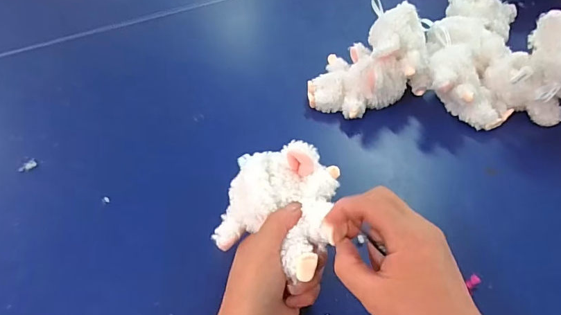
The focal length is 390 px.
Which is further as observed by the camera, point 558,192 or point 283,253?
point 558,192

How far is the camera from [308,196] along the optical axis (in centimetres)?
33.6

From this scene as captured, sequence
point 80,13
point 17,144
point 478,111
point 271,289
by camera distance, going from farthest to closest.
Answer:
point 80,13 > point 17,144 > point 478,111 > point 271,289

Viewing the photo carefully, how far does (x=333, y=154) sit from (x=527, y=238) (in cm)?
22.5

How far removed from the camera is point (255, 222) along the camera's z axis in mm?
335

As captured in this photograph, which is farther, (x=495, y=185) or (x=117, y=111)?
(x=117, y=111)

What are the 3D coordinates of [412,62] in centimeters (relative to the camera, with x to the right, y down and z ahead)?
(16.8, -12.0, 49.4)

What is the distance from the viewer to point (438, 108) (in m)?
0.527

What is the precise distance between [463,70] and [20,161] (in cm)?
58.0

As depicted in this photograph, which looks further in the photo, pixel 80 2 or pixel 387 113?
pixel 80 2

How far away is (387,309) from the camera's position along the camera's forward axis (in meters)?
0.272

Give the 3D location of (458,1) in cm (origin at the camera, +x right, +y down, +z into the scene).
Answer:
(28.8, -25.4, 63.1)

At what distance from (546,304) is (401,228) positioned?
0.651ft

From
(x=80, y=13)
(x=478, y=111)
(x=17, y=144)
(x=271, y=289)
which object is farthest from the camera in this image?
(x=80, y=13)

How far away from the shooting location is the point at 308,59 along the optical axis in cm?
63.7

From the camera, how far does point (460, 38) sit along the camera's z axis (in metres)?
0.547

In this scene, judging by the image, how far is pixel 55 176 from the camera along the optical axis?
493mm

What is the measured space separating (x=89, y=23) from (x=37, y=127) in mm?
378

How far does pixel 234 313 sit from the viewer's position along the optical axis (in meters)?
0.295

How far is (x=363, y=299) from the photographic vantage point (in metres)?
0.280

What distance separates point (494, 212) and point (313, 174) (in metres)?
0.223

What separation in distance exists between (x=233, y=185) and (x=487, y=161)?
0.308m

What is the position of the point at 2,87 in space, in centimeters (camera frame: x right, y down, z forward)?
(-42.7, -10.7, 59.9)
